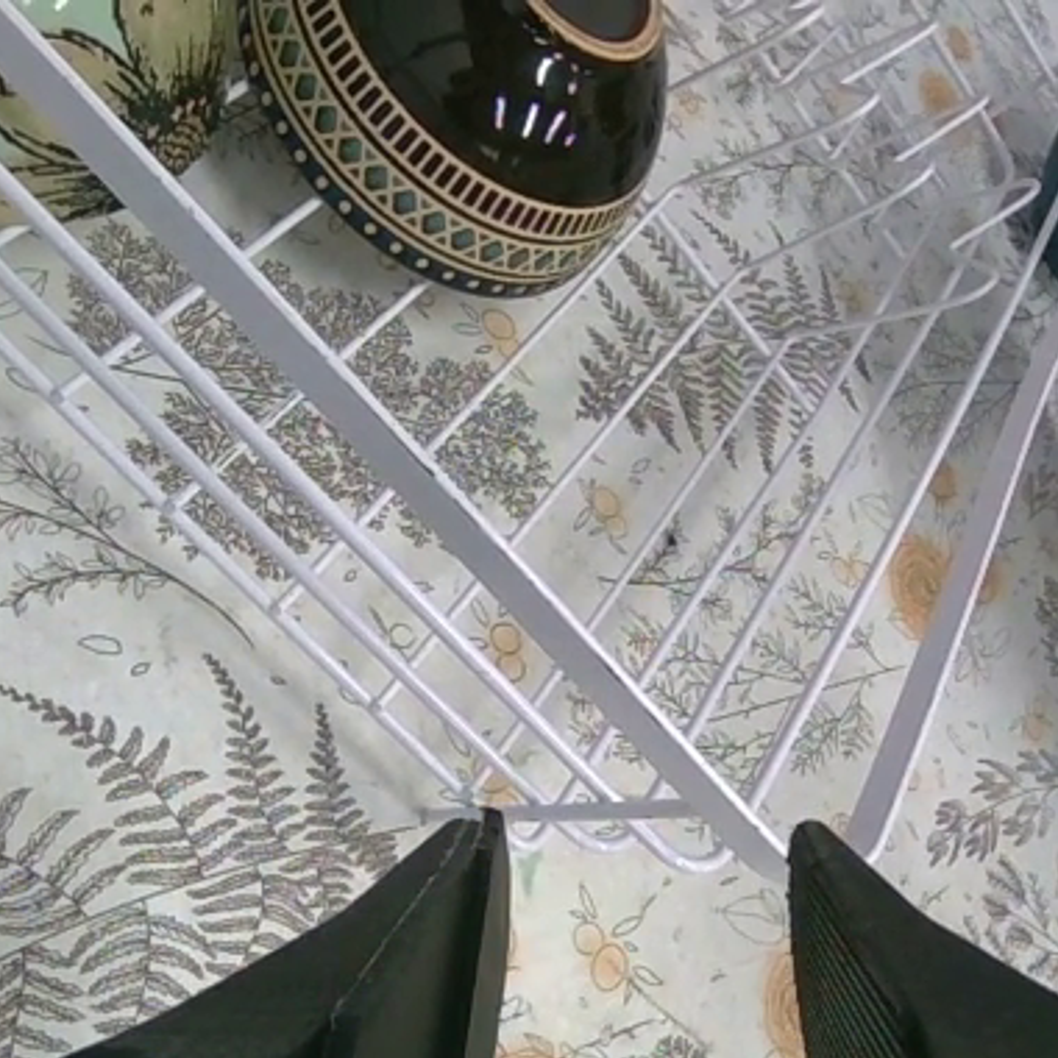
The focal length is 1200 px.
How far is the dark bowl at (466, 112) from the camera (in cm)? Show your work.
True size ≈ 8.9 cm
Edge pixels: (288, 148), (655, 148)
Size in pixels = 655 - 288 = 367 px
Depth = focal length × true size / size in pixels = 1200 × 8.9 / 367 = 29.1 cm
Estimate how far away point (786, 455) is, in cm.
41.7
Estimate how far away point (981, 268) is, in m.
0.546
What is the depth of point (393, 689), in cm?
29.3
